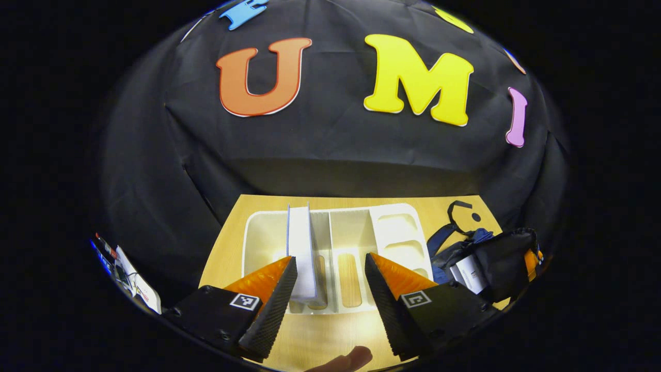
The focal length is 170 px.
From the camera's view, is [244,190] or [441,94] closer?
[441,94]

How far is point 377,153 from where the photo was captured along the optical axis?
46.9cm

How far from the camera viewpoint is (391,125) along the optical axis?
41.6 centimetres

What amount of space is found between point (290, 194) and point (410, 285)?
1.849 ft

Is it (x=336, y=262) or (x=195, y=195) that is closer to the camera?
(x=336, y=262)

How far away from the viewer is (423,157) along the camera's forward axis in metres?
0.459

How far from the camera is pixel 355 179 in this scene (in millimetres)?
541

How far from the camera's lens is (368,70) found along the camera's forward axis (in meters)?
0.317

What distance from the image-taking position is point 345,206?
0.567m

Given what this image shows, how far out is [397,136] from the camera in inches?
17.01

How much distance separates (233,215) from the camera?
52.7 cm

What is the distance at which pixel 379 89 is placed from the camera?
13.82 inches

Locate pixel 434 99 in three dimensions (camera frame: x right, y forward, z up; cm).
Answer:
(30.4, 33.5, 29.3)

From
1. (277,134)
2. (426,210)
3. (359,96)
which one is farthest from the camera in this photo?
(426,210)

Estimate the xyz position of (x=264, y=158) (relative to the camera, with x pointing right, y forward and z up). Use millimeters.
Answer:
(-211, 488, 109)

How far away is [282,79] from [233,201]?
60.1cm

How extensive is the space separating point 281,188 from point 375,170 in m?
0.340

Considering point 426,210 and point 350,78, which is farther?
point 426,210

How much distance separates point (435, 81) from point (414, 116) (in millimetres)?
155

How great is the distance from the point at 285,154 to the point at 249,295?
0.464m

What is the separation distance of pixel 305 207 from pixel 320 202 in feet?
1.102

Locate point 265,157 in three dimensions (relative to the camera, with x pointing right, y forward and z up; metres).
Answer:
(-0.205, 0.486, 0.110)

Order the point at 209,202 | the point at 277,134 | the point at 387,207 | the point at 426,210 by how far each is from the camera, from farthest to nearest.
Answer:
the point at 209,202
the point at 426,210
the point at 277,134
the point at 387,207
